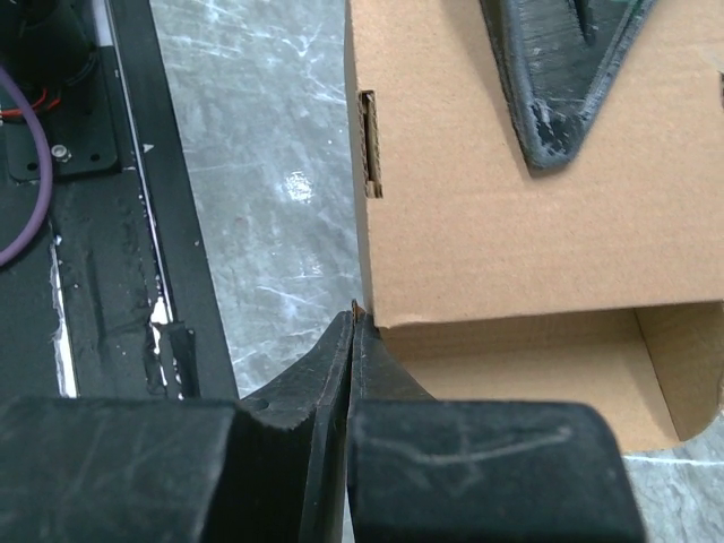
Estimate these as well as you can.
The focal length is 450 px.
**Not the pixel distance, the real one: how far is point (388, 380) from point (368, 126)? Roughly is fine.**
7 centimeters.

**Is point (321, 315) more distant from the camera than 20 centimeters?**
Yes.

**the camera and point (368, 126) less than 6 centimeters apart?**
No.

